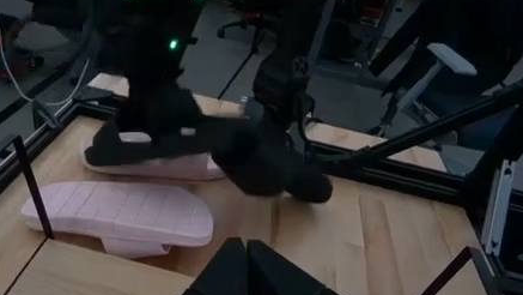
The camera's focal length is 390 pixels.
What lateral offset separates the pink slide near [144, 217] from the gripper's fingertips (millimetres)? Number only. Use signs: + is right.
-89
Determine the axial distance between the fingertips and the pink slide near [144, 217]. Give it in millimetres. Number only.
324
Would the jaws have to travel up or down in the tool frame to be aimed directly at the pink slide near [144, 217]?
down
